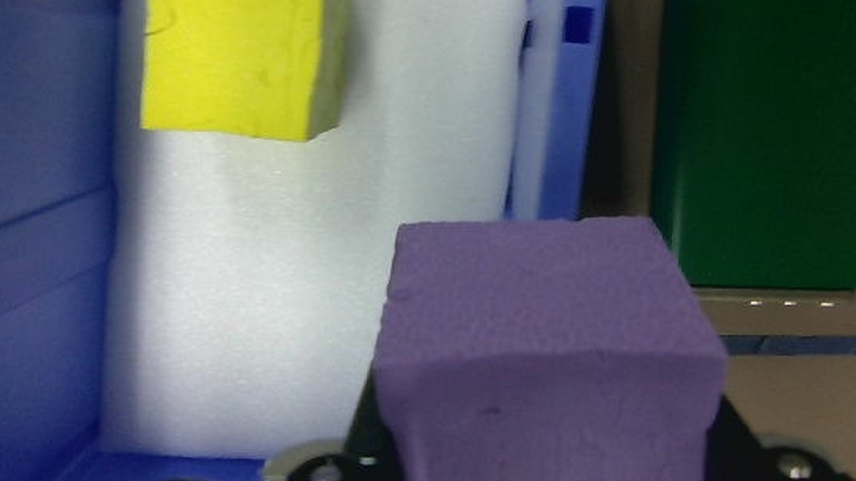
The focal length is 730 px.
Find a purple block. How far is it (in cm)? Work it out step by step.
Pixel: (545, 361)
Edges: (374, 365), (726, 365)
Span in pixels = 726 − 374 = 352 px
Physical span ≈ 5.7 cm
Distance from the camera = focal length × physical span ÷ span in pixels = 730 × 5.7 ÷ 352 = 11.8 cm
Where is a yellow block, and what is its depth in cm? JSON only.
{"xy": [242, 48], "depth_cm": 25.3}
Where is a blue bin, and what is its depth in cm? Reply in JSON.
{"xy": [27, 69], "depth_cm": 25.9}
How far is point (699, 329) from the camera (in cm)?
12.3
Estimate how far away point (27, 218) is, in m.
0.26
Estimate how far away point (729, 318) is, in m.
0.36
